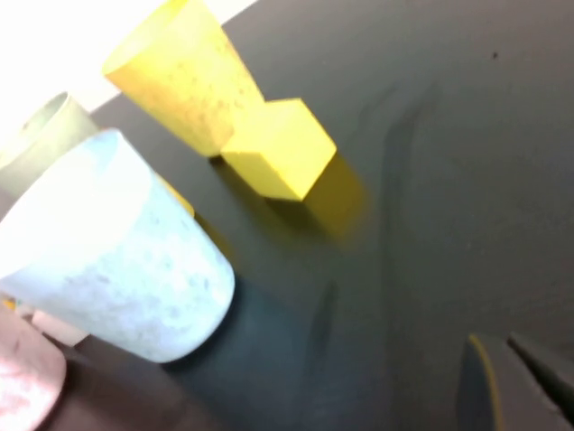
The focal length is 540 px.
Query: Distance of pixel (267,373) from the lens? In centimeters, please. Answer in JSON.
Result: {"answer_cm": 20.1}
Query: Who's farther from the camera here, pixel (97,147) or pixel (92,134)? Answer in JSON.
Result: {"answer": "pixel (92,134)"}
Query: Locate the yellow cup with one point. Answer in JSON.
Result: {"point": [182, 76]}
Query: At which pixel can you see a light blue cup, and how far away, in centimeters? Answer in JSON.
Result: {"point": [115, 251], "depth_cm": 19.2}
